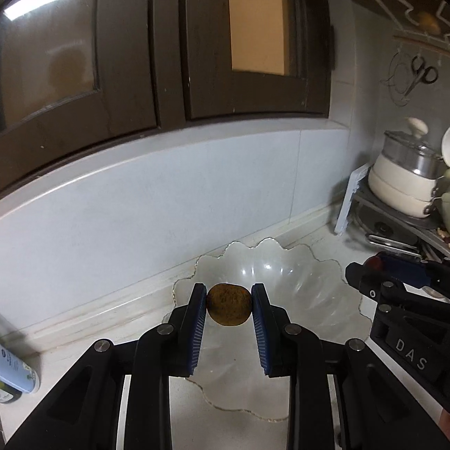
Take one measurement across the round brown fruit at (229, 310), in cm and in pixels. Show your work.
Real size ≈ 2.4 cm
Opposite edges: (229, 283), (229, 326)
Apparent size = 326 - 283 = 43 px
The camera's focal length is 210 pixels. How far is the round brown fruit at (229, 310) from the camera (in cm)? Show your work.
Distance from the camera = focal length * real size / apparent size = 210 * 2.4 / 43 = 11.7 cm
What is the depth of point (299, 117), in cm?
38.3
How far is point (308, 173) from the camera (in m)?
0.392
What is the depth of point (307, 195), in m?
0.428
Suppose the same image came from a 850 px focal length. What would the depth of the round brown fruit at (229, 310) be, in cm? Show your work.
Distance from the camera = focal length * real size / apparent size = 850 * 2.4 / 43 = 47.4 cm
